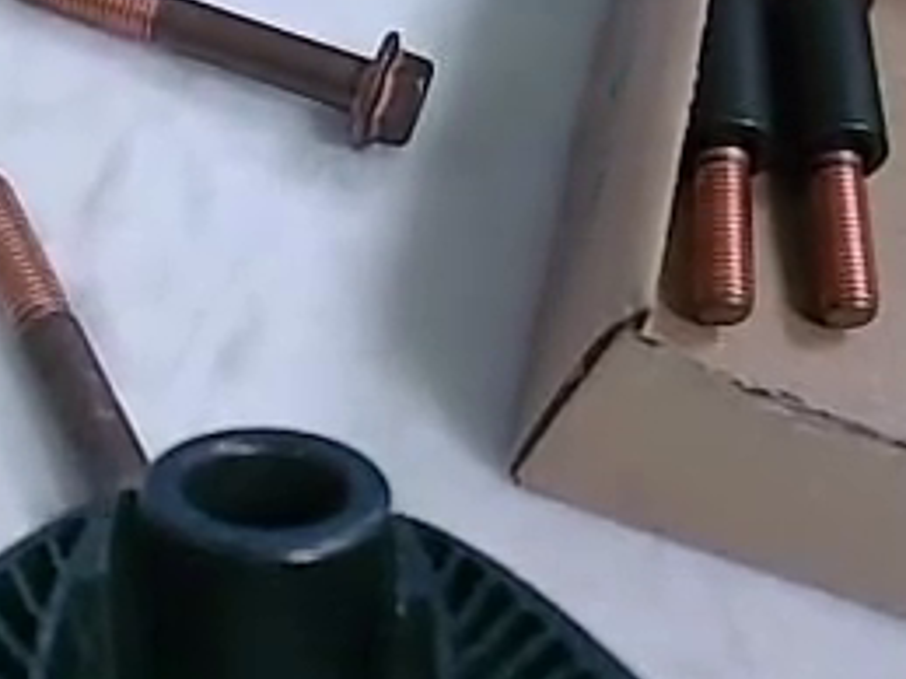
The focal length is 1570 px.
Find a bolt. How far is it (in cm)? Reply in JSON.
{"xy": [376, 85], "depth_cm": 26.1}
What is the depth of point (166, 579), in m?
0.126
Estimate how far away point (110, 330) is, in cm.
24.3
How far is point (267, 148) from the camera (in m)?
0.267
